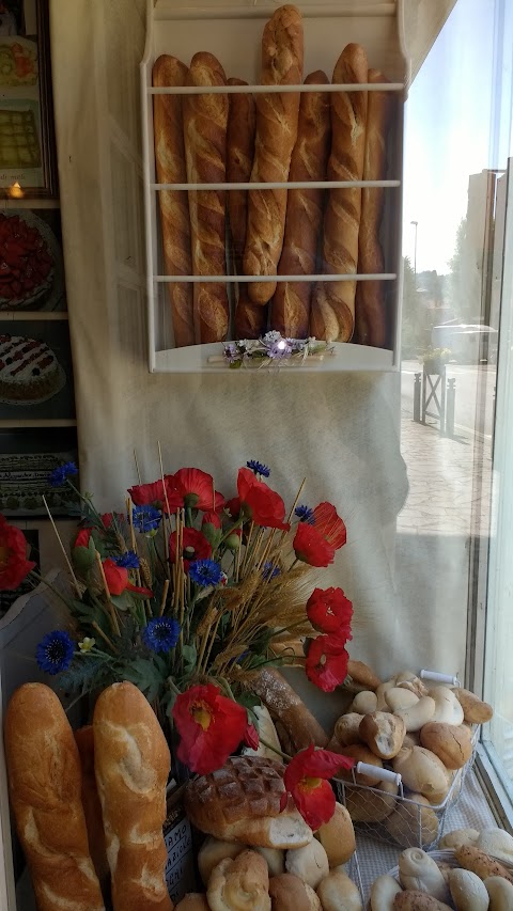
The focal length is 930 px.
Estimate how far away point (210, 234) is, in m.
1.748
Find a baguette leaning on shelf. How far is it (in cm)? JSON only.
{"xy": [342, 202], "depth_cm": 171.2}
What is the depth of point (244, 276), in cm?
173.3
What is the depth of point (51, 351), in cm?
187.2
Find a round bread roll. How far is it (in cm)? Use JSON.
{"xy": [338, 836], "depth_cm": 152.5}
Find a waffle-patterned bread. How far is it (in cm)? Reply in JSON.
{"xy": [246, 804], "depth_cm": 145.7}
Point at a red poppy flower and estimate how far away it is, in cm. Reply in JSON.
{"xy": [207, 727], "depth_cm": 137.8}
